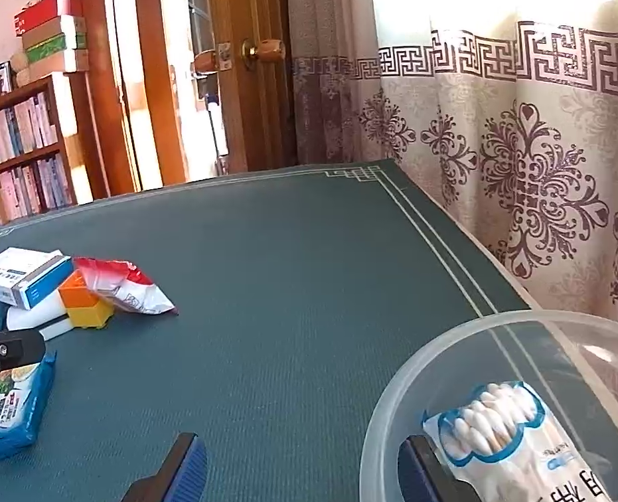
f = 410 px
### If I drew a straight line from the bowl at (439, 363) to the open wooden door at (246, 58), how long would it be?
It's about 29.6 inches.

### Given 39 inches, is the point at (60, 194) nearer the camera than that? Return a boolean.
false

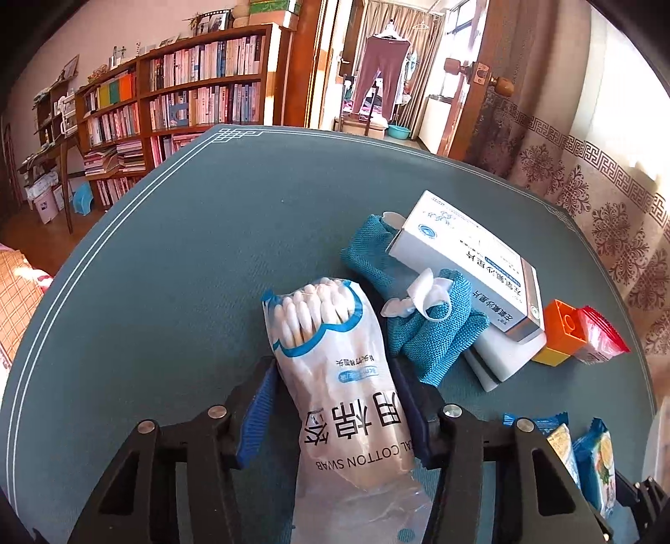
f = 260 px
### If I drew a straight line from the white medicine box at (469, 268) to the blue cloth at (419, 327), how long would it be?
It's about 1.7 inches.

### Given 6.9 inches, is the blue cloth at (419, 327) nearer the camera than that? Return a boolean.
true

